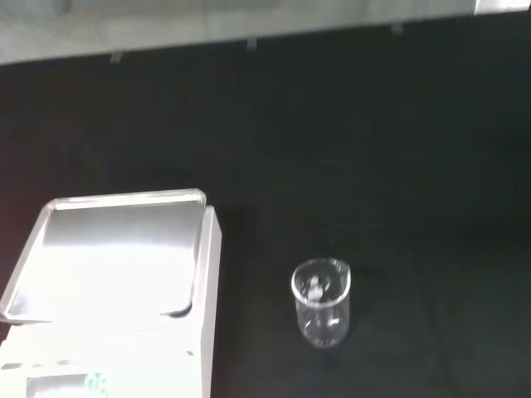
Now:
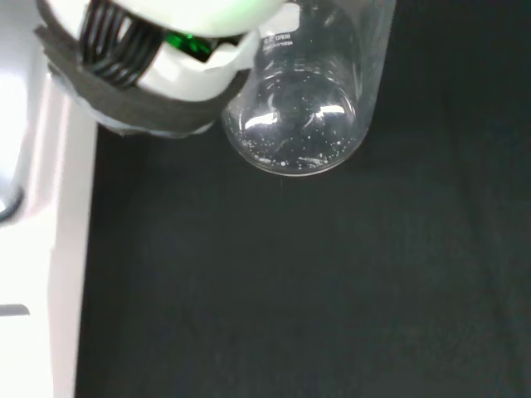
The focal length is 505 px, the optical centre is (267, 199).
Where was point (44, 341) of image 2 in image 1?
[200, 370]
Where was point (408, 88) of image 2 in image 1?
[393, 238]
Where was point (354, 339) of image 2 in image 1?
[359, 380]
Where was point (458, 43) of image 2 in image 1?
[425, 209]
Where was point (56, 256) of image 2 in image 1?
[204, 331]
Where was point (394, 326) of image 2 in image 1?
[382, 373]
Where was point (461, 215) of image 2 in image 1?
[424, 310]
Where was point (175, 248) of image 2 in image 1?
[260, 333]
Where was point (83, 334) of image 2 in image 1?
[214, 378]
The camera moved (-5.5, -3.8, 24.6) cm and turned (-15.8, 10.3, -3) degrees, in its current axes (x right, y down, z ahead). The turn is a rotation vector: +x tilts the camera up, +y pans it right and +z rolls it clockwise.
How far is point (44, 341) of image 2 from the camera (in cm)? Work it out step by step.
In image 1: (200, 370)
Lens distortion: small
Without the rotation = (200, 370) rotated by (15.8, -10.3, 3) degrees = (105, 222)
Shift in y = 222 − 341 = -119 px
Pixels from centre = 222 − 199 = 23 px
Depth = (focal length × move down − pixels from centre × move ahead) / shift = (505 × (-3.8) − 23 × 24.6) / (-119) = (-1919 − 565.8) / (-119) = -2484.8 / (-119) = 20.9 cm
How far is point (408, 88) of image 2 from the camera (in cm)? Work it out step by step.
In image 1: (393, 238)
Lens distortion: small
Without the rotation = (393, 238) rotated by (15.8, -10.3, 3) degrees = (302, 102)
Shift in x = 302 − 408 = -106 px
Pixels from centre = 302 − 267 = 35 px
Depth = (focal length × move right − pixels from centre × move ahead) / shift = (505 × (-5.5) − 35 × 24.6) / (-106) = (-2777.5 − 861) / (-106) = -3638.5 / (-106) = 34.3 cm
